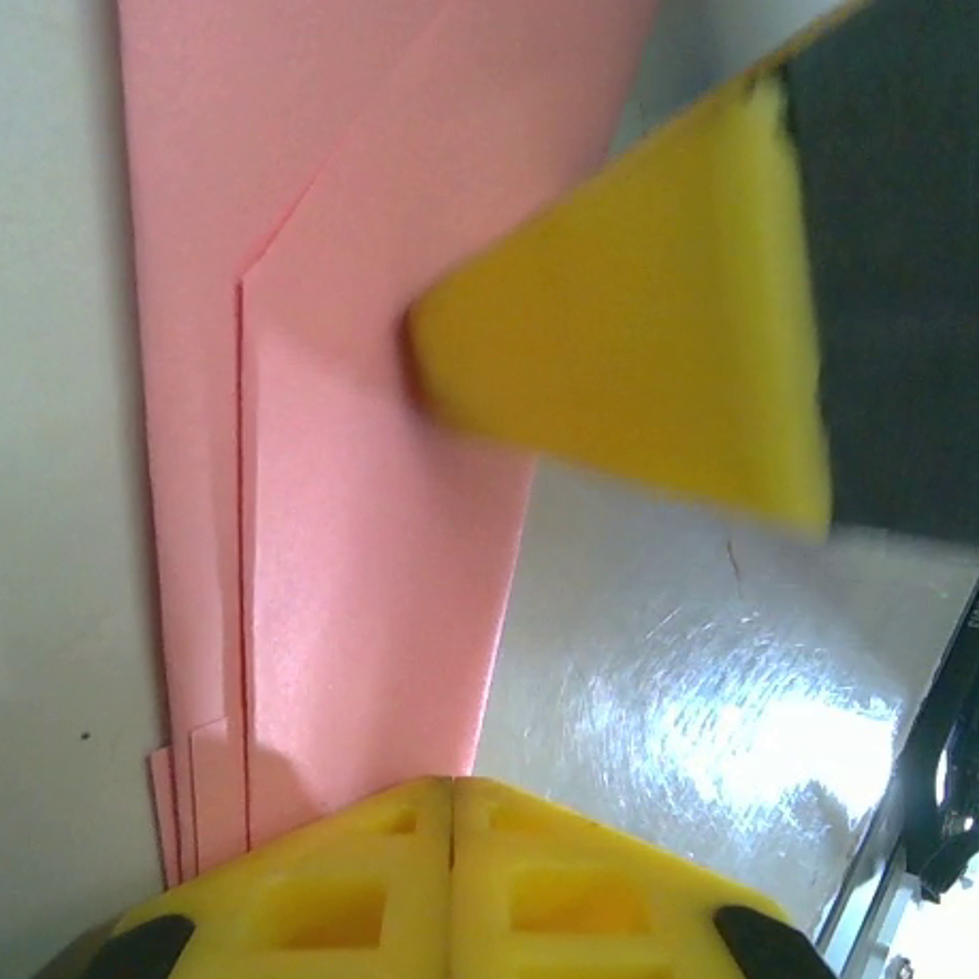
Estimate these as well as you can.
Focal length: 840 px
Should you shift left or right to be lined up with the slim salmon-pink paper plane at column 331, row 150?
A: left
B: right
Answer: A: left
If the end effector travels 1 in straight along where it's pointed, does it stop short of the slim salmon-pink paper plane at column 331, row 150?
A: No
B: Yes
Answer: A: No
